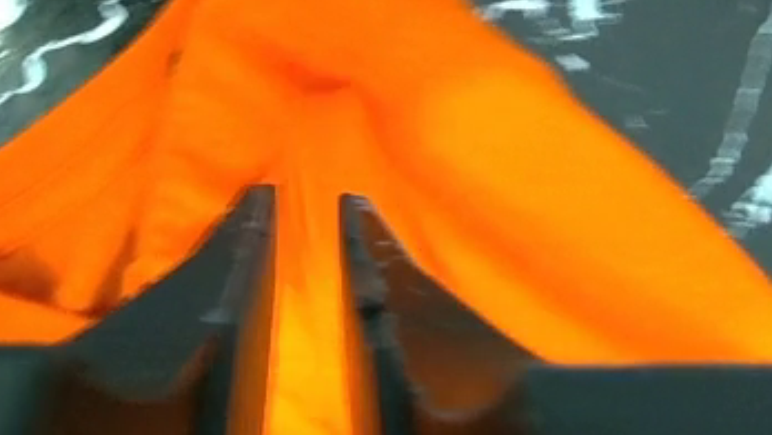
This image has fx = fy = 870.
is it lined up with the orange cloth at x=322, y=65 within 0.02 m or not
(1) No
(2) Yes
1
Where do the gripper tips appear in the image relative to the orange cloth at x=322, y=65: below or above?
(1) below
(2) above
1
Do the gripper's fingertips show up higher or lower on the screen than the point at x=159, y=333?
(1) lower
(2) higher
2
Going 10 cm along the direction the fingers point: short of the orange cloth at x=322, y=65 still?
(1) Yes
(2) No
2
